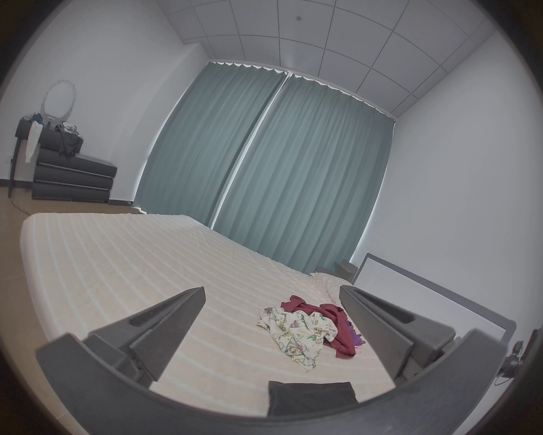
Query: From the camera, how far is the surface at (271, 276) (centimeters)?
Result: 104 centimeters
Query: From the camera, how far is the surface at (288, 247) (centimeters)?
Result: 174 centimeters
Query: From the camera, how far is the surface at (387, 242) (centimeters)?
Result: 115 centimeters
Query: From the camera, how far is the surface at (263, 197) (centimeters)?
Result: 174 centimeters
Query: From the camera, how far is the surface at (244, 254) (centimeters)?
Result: 126 centimeters
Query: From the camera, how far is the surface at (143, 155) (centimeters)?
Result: 173 centimeters
